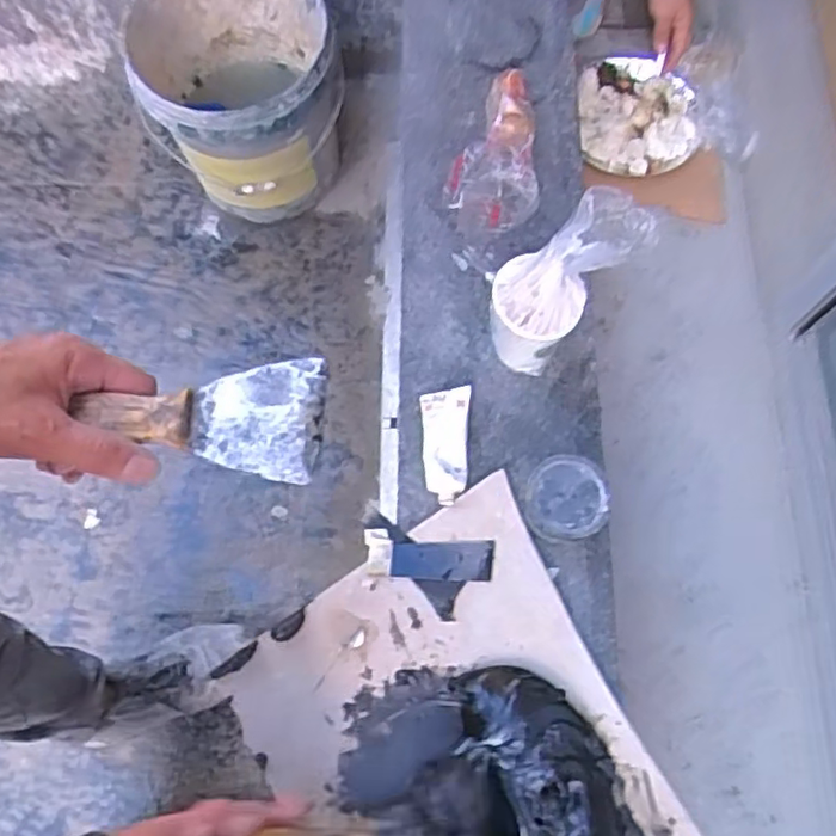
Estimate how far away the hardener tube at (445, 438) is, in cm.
62.9
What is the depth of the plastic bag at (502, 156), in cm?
70.1
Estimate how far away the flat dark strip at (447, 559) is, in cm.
60.2
